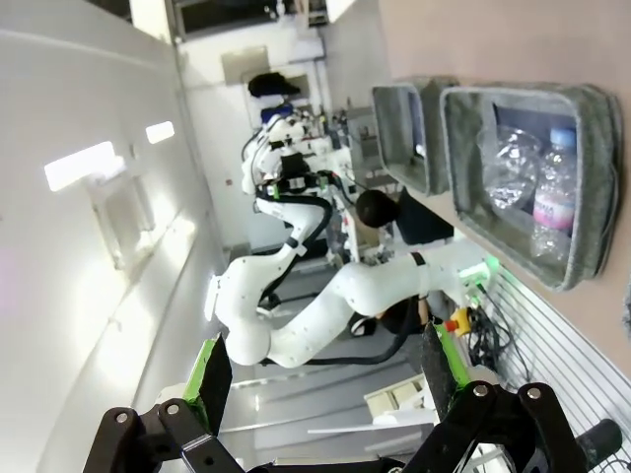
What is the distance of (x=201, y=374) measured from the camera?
0.114 m

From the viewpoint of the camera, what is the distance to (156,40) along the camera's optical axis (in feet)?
13.649

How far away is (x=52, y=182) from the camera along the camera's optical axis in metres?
1.859

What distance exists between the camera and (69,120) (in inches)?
83.52

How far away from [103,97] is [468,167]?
3.257m

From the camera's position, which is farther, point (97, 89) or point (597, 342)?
point (97, 89)

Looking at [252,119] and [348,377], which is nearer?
[348,377]

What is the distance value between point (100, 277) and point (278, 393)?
7.706 feet

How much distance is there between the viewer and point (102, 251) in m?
2.335

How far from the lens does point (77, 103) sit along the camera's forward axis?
2.240m

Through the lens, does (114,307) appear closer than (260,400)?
Yes

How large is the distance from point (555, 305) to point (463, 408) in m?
0.480

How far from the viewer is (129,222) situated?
285.4 cm

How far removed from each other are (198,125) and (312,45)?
218.2 cm

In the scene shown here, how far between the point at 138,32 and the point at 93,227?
2.924 meters

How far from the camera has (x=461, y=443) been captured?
0.076 meters

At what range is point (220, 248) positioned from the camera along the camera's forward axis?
586.3cm

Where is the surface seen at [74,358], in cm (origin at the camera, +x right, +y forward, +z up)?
(-140.6, 172.5, -65.2)

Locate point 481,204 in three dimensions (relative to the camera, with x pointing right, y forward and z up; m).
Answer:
(0.287, 0.568, 0.073)

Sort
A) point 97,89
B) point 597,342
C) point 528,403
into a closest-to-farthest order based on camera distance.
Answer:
point 528,403 → point 597,342 → point 97,89

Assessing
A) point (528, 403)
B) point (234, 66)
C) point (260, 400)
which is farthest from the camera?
point (234, 66)

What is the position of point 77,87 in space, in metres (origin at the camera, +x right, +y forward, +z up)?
(-1.898, 2.252, 1.290)

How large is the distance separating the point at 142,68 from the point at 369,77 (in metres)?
2.681
